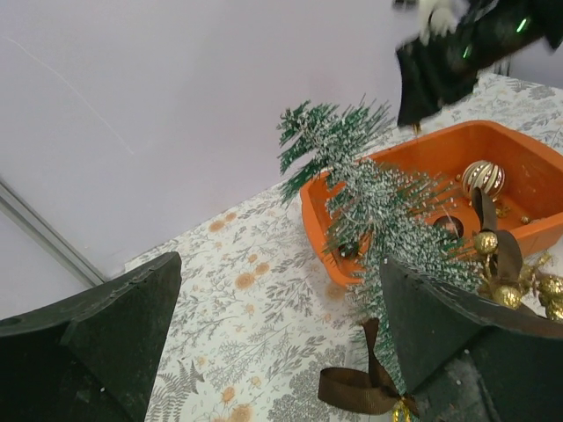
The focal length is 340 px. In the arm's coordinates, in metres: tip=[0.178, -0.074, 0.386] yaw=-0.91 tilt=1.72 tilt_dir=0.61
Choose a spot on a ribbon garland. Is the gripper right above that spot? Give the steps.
Ribbon garland: at (347, 389)
Where the gripper would land: (334, 375)
Gap right in the picture ≈ 0.007 m
Gap up in the picture ≈ -0.011 m
Picture right, in the arm's axes = (cos(yaw), sin(yaw)) = (cos(-0.91), sin(-0.91)) = (0.614, -0.790)
Picture up, in the arm's axes = (-sin(yaw), cos(yaw)) = (0.790, 0.614)
Move = gap right × picture right + gap up × picture up = 0.007 × (0.614, -0.790) + (-0.011) × (0.790, 0.614) = (-0.004, -0.012) m
Goal = tip + move = (0.178, -0.074) + (-0.004, -0.012) = (0.174, -0.086) m
Length of the move = √((-0.004)² + (-0.012)²) = 0.013 m
Lined up (within 0.02 m)? 0.013 < 0.02, so yes
